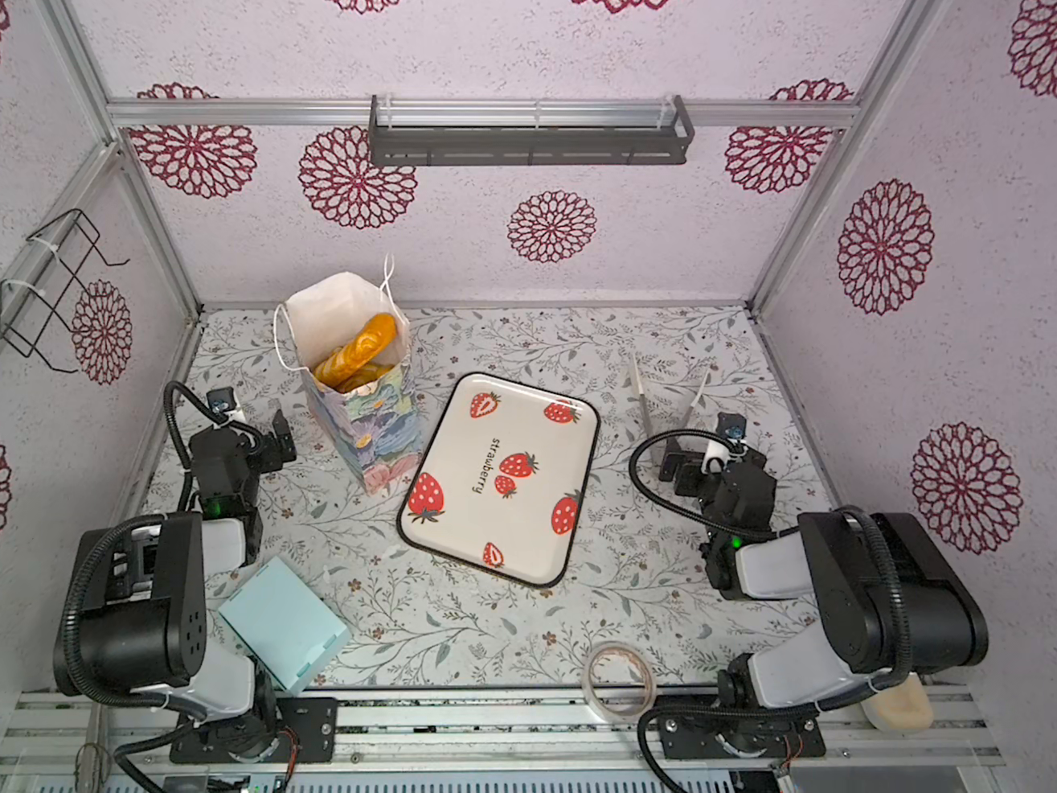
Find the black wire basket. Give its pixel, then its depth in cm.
(41, 328), 76.1 cm
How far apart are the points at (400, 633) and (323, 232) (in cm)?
72.1
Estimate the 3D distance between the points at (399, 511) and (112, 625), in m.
0.517
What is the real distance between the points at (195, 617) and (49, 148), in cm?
71.1
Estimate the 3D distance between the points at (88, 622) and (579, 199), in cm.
96.7
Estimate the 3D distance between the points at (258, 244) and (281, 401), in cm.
31.9
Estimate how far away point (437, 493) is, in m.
0.970
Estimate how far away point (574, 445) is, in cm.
102.1
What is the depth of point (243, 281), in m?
1.244
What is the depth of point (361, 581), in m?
0.887
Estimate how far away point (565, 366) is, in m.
1.144
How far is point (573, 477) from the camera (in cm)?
98.5
